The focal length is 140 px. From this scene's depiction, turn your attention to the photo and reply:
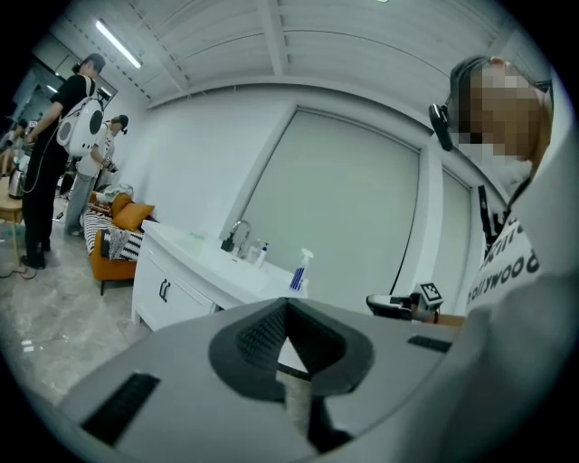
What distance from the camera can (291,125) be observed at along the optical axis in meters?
1.353

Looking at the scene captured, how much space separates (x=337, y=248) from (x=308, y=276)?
355 millimetres

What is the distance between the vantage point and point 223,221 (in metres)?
1.064

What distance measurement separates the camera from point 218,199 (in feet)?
3.612

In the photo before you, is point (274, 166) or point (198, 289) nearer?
point (198, 289)

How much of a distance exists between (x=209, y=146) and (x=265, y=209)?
3.201 feet

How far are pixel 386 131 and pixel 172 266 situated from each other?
230.9cm

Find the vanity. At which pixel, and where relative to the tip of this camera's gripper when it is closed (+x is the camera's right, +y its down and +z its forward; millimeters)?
[182,270], offset (-513, 130, 424)

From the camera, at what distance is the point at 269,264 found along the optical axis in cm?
95.7

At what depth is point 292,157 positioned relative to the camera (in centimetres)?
129.0

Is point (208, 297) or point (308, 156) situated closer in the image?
point (208, 297)

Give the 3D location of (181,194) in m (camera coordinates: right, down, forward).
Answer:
(-1.120, -0.386, 1.173)

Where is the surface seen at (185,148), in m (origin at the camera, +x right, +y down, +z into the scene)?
(-1.296, -1.036, 1.291)

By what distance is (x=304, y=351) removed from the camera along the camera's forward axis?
8.2 cm

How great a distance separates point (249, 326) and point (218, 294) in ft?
1.827

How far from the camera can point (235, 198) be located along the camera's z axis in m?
1.084

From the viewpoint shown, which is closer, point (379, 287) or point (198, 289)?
point (198, 289)

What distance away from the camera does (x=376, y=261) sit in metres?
1.095
